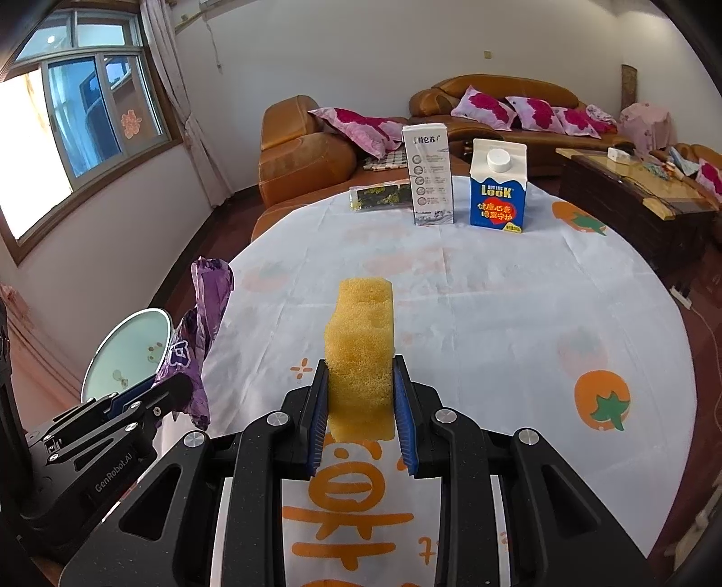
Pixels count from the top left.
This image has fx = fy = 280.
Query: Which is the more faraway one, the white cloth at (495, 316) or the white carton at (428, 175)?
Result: the white carton
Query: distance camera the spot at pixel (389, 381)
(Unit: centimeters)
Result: about 11.1 cm
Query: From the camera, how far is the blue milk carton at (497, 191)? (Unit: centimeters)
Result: about 29.0 cm
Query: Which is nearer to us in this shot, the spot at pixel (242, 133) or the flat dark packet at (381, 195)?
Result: the flat dark packet at (381, 195)
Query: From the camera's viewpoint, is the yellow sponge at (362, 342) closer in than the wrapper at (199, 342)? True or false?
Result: true
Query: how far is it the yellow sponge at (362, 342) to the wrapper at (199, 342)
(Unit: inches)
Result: about 5.3 in
